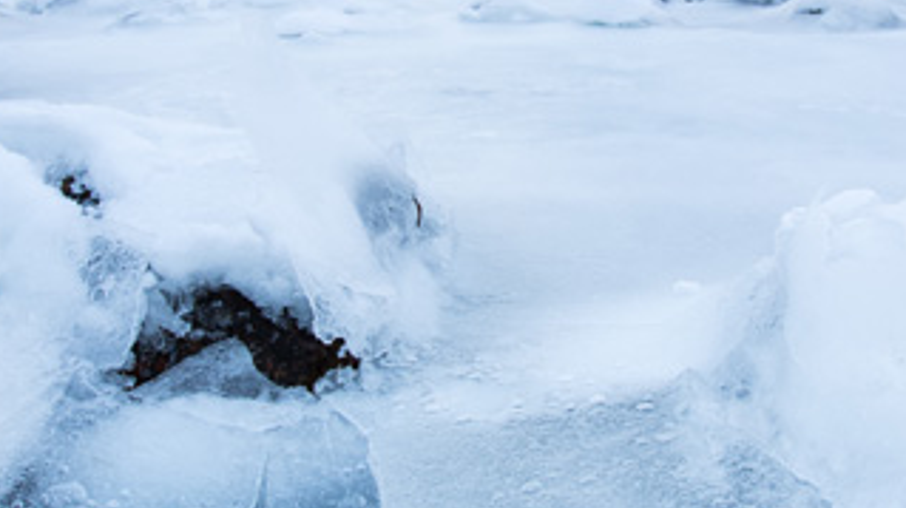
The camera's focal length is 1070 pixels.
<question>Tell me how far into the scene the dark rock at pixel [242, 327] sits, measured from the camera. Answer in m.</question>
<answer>Roughly 1.40 m.</answer>
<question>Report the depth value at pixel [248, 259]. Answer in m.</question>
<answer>Maybe 1.40 m.</answer>
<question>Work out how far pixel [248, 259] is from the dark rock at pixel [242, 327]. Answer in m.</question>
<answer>~0.09 m</answer>
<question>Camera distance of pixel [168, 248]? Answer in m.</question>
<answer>Approximately 1.39 m.</answer>
